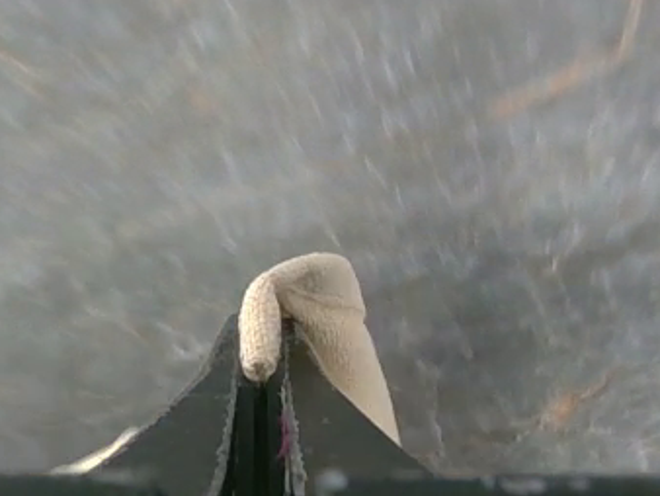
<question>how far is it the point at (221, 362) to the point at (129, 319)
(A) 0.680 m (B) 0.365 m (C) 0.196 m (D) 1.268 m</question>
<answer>(B)</answer>
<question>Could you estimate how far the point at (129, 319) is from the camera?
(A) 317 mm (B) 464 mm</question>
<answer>(B)</answer>
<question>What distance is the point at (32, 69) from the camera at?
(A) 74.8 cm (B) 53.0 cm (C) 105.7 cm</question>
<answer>(B)</answer>
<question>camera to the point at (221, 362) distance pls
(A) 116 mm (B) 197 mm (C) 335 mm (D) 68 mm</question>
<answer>(A)</answer>
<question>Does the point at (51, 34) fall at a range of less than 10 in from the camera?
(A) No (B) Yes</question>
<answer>(A)</answer>
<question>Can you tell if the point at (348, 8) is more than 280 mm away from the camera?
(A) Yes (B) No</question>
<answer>(A)</answer>
